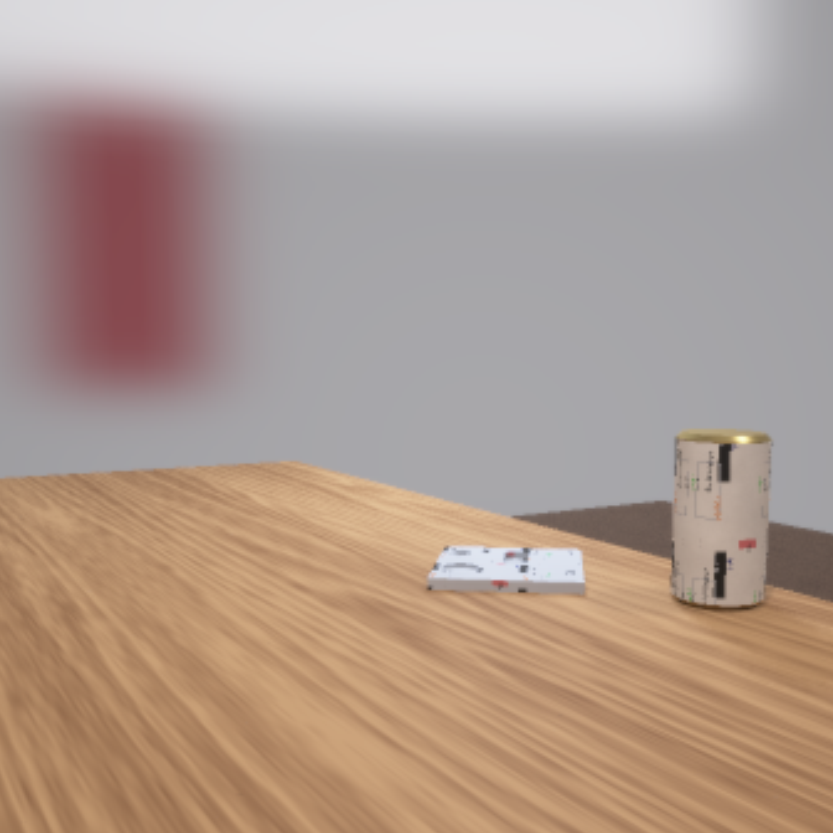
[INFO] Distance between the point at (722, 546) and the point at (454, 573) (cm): 20.0 cm
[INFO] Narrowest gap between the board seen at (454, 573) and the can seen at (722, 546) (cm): 6.2 cm
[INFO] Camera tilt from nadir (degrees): 86 deg
